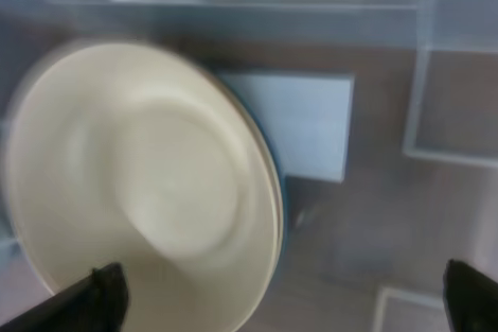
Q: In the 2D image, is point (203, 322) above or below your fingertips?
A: Point (203, 322) appears below the fingertips in the 2D image.
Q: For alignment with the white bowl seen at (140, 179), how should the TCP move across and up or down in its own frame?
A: Shift 4.4 inches left and 2.4 inches down.
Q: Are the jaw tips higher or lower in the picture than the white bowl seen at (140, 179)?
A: In the picture, the jaw tips appear lower than the white bowl seen at (140, 179).
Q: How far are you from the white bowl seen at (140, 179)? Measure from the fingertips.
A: 8.3 inches away.
